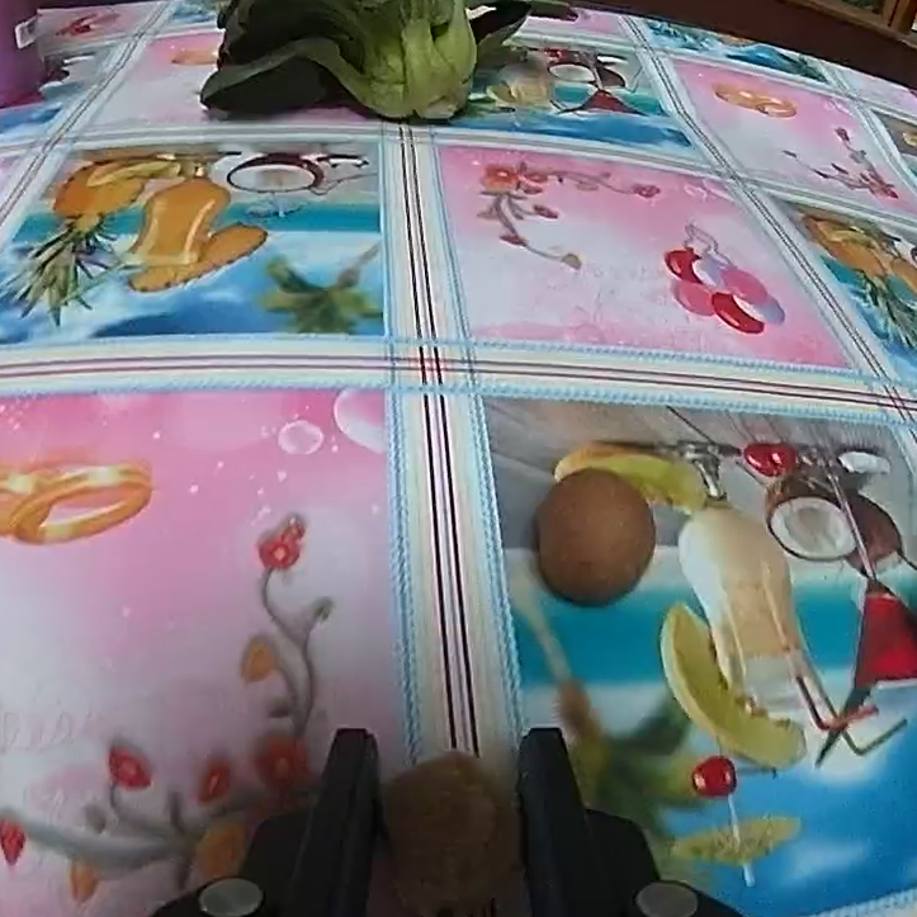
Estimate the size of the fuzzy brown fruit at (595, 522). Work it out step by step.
Real size ≈ 2.6 cm
Edges: (595, 468), (595, 604)
Apparent size = 604 - 468 = 136 px
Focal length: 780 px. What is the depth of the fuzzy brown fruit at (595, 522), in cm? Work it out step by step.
Depth = focal length · real size / apparent size = 780 · 2.6 / 136 = 14.9 cm
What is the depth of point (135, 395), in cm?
17.4
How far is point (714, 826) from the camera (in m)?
0.129
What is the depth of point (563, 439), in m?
0.180
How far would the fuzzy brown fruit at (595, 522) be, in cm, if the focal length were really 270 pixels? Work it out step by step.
Depth = focal length · real size / apparent size = 270 · 2.6 / 136 = 5.2 cm
